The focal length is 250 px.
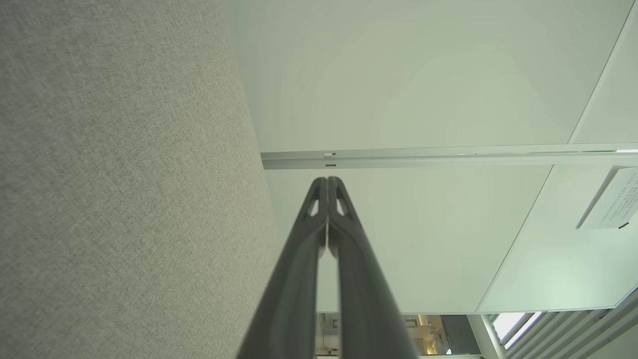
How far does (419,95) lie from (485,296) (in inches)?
38.98

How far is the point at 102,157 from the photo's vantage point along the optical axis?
5.87 inches

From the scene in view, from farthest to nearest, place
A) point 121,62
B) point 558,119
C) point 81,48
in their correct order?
1. point 558,119
2. point 121,62
3. point 81,48

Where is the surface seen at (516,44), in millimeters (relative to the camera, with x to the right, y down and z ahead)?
(477, -305, 583)

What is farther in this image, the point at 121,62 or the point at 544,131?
the point at 544,131

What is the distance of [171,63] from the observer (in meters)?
0.215

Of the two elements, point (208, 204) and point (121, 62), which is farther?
point (208, 204)

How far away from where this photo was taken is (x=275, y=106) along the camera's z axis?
28.05 inches

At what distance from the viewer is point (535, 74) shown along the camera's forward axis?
2.021ft

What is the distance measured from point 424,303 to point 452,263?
0.285 metres

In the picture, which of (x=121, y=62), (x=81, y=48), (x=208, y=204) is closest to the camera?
(x=81, y=48)

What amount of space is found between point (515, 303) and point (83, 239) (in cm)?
150.5

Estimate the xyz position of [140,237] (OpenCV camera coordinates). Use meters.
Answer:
(-0.135, 0.052, 0.176)

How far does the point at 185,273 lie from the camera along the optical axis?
0.734 ft

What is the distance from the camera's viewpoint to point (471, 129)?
0.697m

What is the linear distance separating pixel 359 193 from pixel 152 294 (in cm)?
69.5

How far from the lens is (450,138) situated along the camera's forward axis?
71.5 centimetres

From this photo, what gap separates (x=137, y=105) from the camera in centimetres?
17.6

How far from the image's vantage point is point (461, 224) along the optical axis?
2.831ft

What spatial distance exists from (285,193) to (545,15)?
0.869 m

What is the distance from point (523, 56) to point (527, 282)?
94.7 cm

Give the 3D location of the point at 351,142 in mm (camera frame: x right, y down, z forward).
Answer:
(93, -81, 749)

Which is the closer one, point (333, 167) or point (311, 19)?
point (311, 19)
